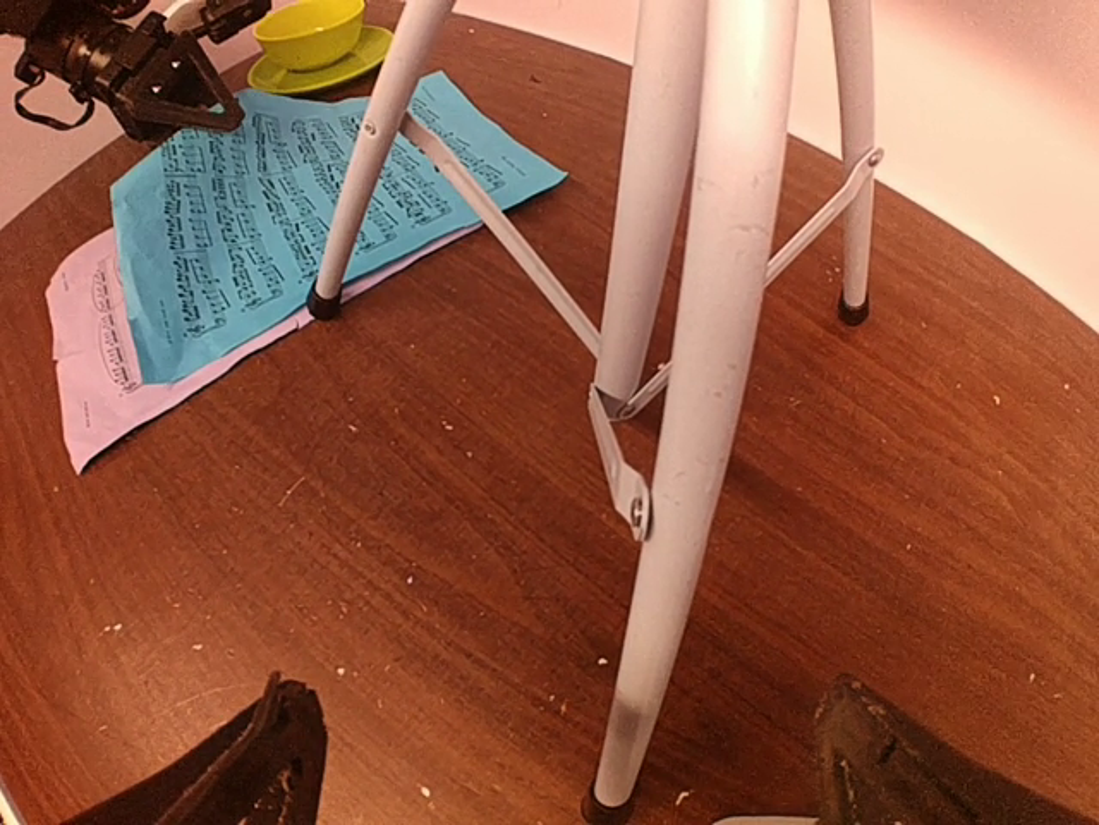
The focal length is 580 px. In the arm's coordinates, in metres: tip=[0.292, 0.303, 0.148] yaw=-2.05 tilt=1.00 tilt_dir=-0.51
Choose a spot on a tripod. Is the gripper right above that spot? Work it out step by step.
Tripod: pixel (711, 81)
Going straight down, the gripper lands at: (556, 737)
Gap right in the image: about 0.019 m
Gap up in the image: about 0.071 m
Image right, in the arm's axes = (cos(yaw), sin(yaw)) = (cos(-2.05), sin(-2.05)) = (-0.461, -0.887)
Image up, in the arm's axes = (-sin(yaw), cos(yaw)) = (0.887, -0.461)
Move = gap right * image right + gap up * image up = 0.019 * (-0.461, -0.887) + 0.071 * (0.887, -0.461) = (0.054, -0.050) m
New position = tip + move = (0.292, 0.303) + (0.054, -0.050) = (0.346, 0.253) m
Length of the move = sqrt(0.054^2 + (-0.050)^2) = 0.074 m
Lined up (within 0.02 m)? 0.074 >= 0.02, so no
